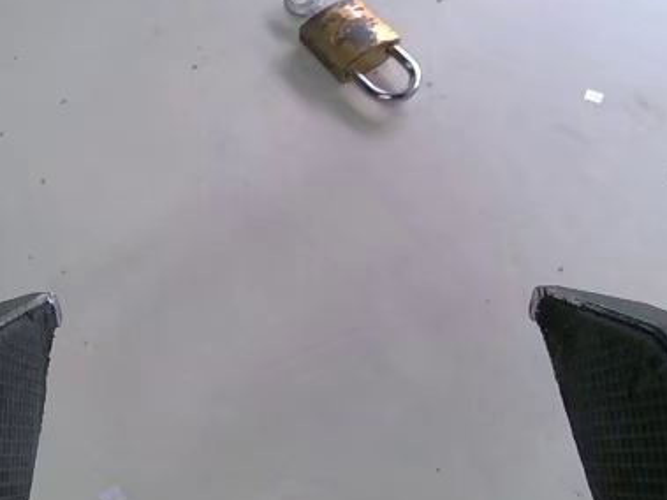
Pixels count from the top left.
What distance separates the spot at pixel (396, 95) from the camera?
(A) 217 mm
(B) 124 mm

(A)

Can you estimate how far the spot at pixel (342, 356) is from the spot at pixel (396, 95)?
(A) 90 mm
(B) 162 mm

(A)

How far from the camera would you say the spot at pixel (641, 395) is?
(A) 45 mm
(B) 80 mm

(B)

